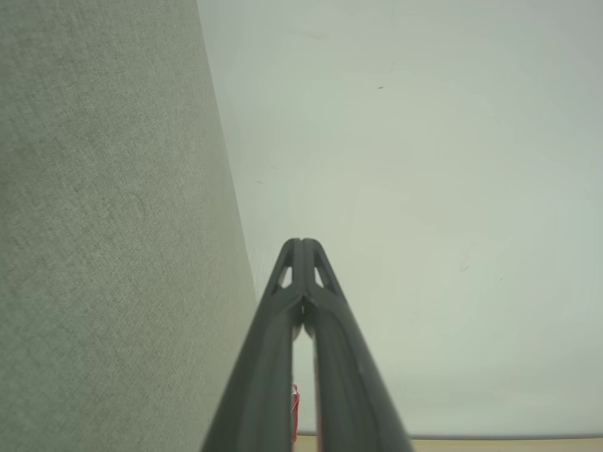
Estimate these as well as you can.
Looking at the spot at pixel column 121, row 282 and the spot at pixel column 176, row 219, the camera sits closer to the spot at pixel column 121, row 282.
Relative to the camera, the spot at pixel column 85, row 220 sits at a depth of 16.0 cm.
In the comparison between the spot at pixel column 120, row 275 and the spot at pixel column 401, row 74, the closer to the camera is the spot at pixel column 120, row 275.
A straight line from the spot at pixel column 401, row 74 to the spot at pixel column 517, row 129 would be 21.2 cm long.
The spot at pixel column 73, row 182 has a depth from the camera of 15.2 cm.
